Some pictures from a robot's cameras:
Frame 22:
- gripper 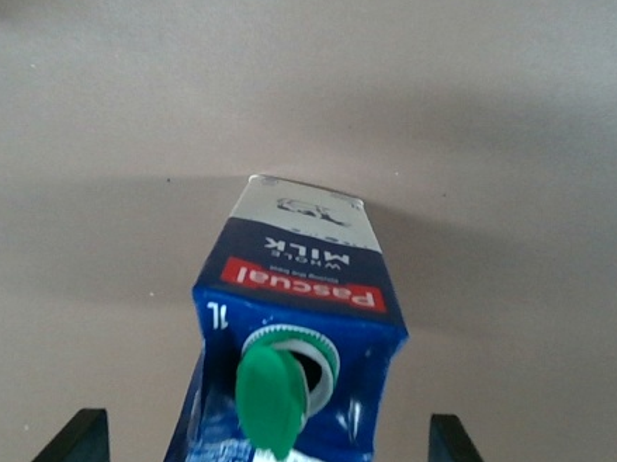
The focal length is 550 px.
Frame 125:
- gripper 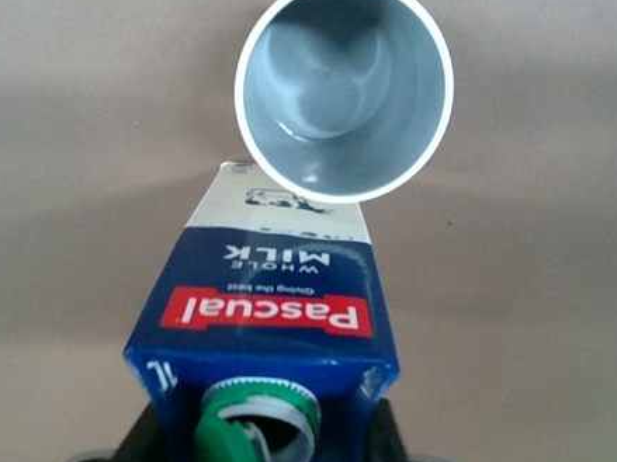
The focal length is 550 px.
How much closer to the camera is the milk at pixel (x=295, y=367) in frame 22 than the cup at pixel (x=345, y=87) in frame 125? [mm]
121mm
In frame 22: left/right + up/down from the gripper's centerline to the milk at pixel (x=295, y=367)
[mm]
right 8mm, up 26mm
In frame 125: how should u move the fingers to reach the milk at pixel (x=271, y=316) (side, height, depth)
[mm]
right 2mm, up 43mm, back 16mm
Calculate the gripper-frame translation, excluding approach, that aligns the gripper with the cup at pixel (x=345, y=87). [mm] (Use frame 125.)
right 31mm, up 128mm
